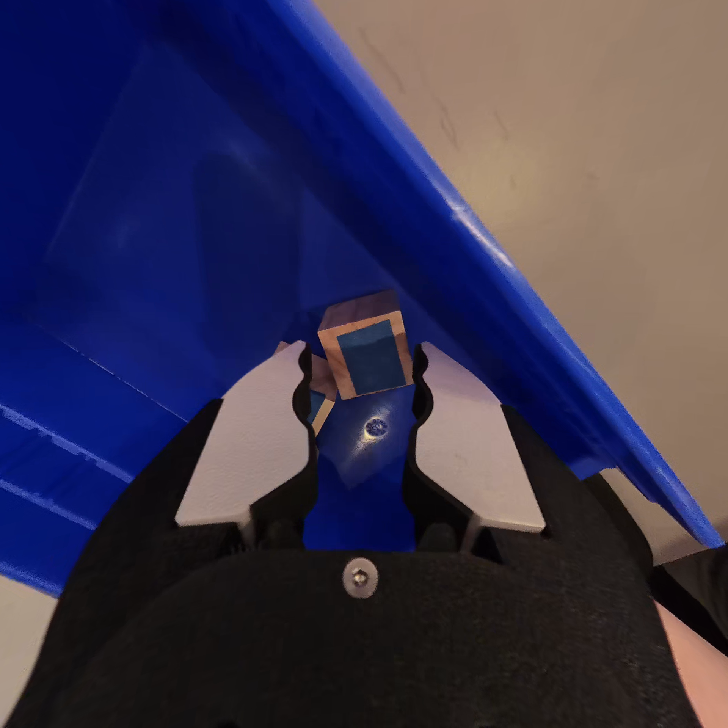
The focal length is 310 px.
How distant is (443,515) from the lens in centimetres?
6.7

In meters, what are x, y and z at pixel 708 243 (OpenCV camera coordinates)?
(0.174, -0.061, 0.154)

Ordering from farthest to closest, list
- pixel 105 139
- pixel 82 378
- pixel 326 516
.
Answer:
1. pixel 326 516
2. pixel 82 378
3. pixel 105 139

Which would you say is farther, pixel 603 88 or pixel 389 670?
pixel 603 88

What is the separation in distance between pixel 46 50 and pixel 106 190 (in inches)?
2.16

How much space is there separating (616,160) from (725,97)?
0.138 ft

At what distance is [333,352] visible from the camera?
0.142 metres

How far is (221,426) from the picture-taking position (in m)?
0.082

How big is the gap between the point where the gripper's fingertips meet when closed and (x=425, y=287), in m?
0.053

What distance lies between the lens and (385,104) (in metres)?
0.053

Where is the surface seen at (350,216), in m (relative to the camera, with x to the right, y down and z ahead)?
(-0.007, -0.073, 0.151)

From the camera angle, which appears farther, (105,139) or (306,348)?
(105,139)

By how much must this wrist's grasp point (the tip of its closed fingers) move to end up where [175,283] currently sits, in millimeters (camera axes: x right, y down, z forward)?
(-103, -36, 25)

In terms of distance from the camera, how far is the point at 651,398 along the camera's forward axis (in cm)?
19.7

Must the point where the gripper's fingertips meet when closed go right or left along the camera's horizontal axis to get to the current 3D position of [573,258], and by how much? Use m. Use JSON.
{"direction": "right", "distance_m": 0.111}

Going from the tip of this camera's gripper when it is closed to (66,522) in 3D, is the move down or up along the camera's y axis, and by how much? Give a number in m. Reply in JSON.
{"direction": "down", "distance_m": 0.082}

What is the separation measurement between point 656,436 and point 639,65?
212 millimetres

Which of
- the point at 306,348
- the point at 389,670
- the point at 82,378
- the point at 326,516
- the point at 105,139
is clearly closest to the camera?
the point at 389,670

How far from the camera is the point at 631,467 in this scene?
0.362ft

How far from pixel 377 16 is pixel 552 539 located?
0.605 feet

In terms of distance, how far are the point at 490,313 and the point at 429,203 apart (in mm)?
50

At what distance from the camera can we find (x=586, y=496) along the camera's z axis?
0.219 ft

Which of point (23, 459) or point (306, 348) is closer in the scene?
point (306, 348)

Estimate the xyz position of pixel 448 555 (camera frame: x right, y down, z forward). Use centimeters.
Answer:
(1.4, 3.3, 5.2)

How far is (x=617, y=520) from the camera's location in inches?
9.04

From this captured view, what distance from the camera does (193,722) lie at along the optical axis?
0.119 feet

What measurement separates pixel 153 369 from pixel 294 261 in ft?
0.387
